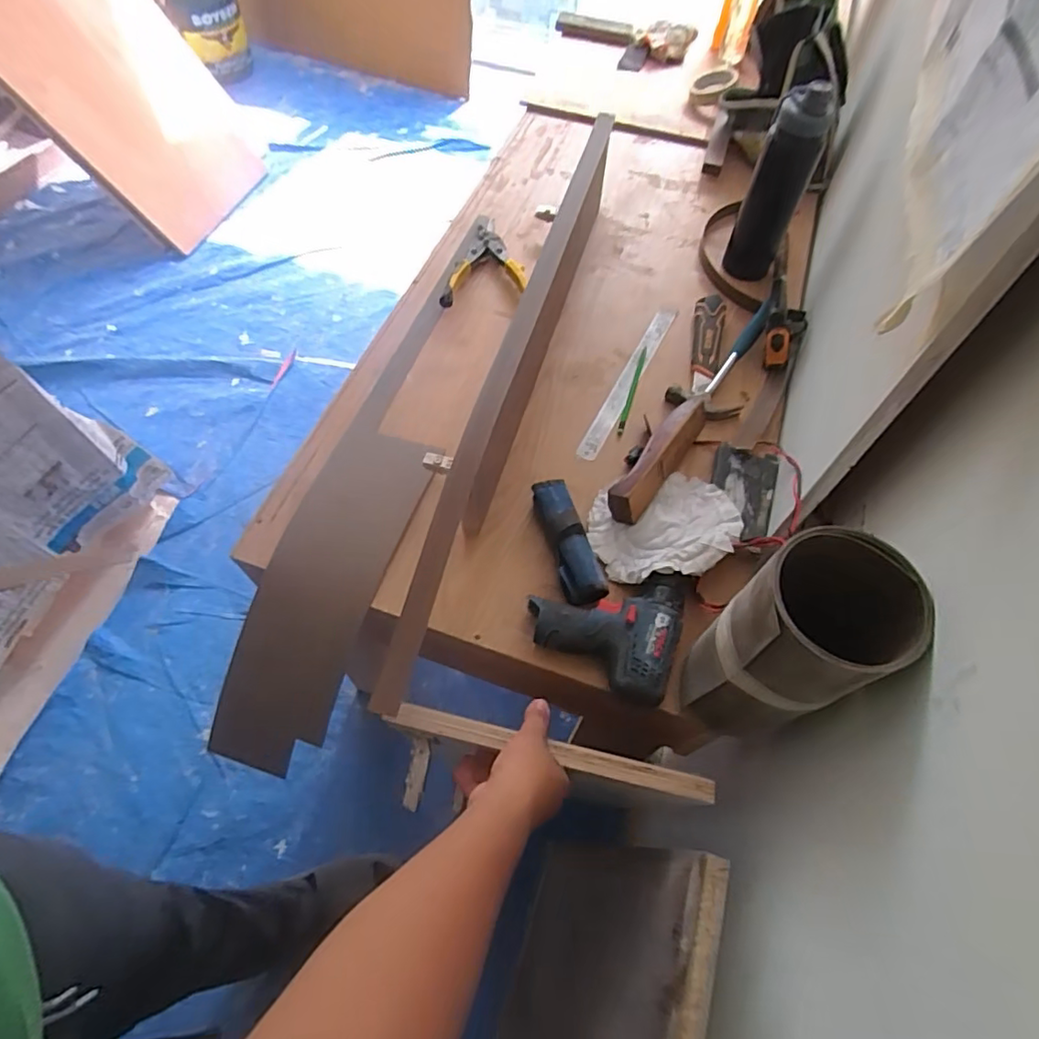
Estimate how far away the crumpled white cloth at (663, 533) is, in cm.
71.9
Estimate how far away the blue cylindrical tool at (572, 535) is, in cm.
70.8
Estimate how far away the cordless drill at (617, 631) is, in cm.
65.2
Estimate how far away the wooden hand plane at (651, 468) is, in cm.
75.9
